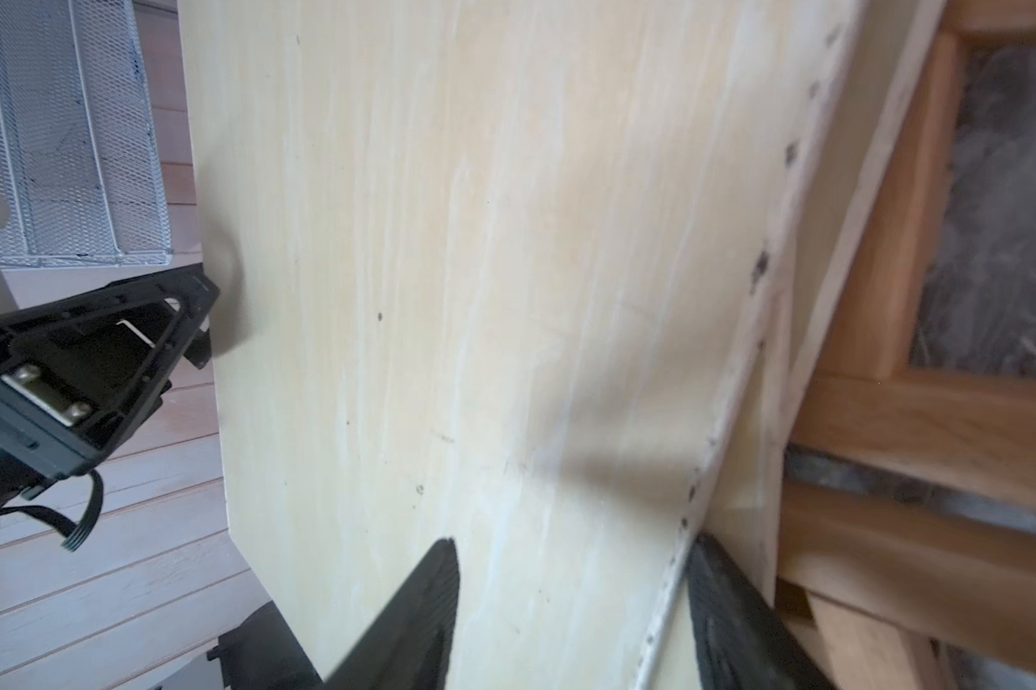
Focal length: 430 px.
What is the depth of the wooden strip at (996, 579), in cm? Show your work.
True size ≈ 2.3 cm
Edge pixels: (971, 650), (1014, 530)
Size in the image = √((1014 - 971)² + (650 - 530)²) = 127 px
Distance from the camera = focal length · true size / size in the image = 430 · 2.3 / 127 = 7.8 cm
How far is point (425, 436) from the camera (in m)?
0.15
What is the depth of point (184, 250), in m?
0.60
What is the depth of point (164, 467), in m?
0.60
